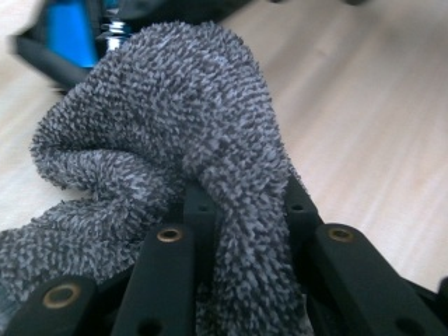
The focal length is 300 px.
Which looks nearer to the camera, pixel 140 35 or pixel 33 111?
pixel 140 35

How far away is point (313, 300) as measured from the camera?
0.068 m

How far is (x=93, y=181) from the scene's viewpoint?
89 millimetres

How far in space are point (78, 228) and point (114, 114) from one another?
1.36 inches

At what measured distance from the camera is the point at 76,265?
0.082 metres

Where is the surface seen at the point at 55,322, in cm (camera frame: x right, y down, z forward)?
(-2.7, 2.5, 4.7)

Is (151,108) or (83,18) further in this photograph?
(83,18)

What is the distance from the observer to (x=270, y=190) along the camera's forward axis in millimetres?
75

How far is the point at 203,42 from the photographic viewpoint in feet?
0.274

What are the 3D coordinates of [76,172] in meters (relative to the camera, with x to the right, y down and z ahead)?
(-0.044, 0.001, 0.089)

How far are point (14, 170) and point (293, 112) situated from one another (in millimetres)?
122

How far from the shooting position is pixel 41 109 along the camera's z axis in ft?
0.389

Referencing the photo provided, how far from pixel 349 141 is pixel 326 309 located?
0.108 m

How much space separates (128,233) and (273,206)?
0.043 metres

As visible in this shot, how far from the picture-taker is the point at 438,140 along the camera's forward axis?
0.554 ft

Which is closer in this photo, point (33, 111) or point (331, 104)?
point (33, 111)

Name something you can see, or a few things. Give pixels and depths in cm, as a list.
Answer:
- car (67,27): 10.2 cm
- grey fuzzy cloth (190,126): 8.2 cm

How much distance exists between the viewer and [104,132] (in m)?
0.089
